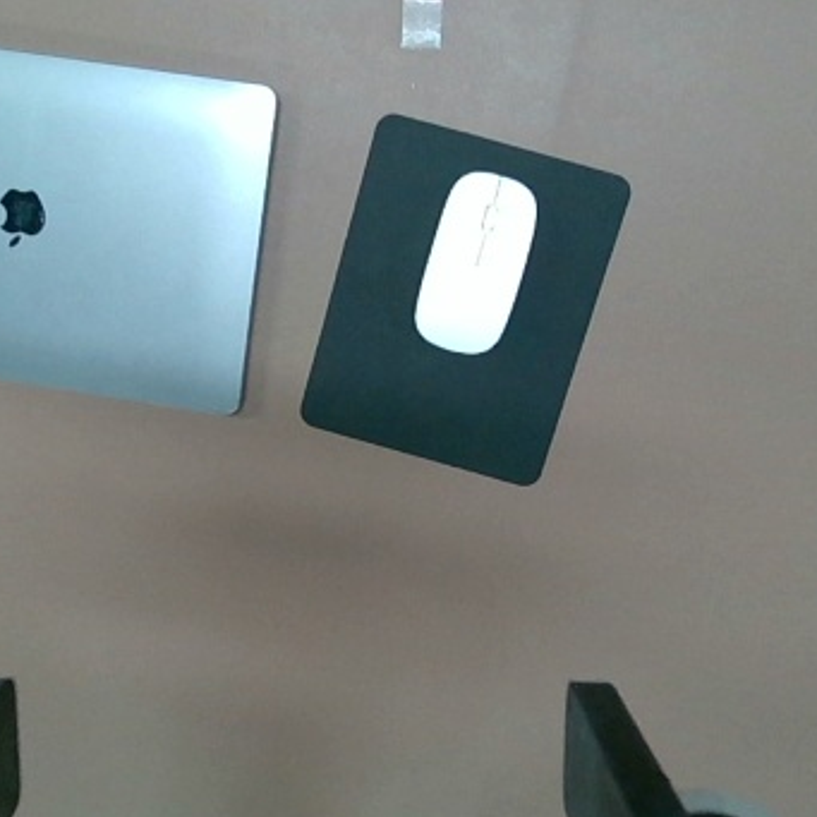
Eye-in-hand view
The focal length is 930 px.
### If the arm reached for the image centre instead of the silver laptop, which way would it be off from the silver laptop, left or right?
Right.

### If a robot mixed up left and right and fetched what it thought was the right one of the silver laptop and the white mouse in this image, which would it bring, the silver laptop or the white mouse?
The silver laptop.

